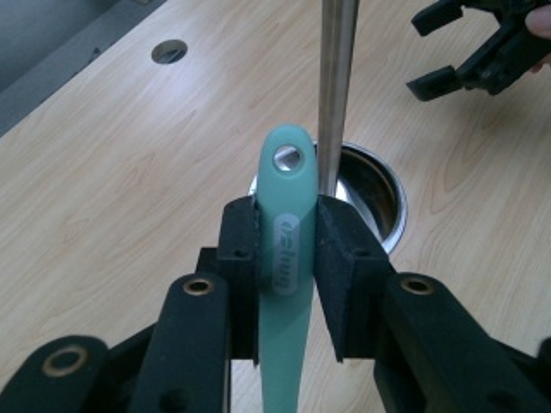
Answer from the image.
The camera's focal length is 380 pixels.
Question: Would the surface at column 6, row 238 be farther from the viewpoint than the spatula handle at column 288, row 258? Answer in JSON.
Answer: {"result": true}

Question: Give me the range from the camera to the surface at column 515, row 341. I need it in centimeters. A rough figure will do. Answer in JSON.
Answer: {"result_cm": 29}

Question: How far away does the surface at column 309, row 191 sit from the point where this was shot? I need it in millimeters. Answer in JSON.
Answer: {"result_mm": 103}

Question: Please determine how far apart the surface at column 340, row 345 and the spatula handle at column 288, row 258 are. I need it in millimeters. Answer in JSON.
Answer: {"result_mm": 32}

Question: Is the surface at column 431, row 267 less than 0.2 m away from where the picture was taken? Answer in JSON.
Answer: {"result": false}

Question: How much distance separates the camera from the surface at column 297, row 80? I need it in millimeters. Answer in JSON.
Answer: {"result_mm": 438}

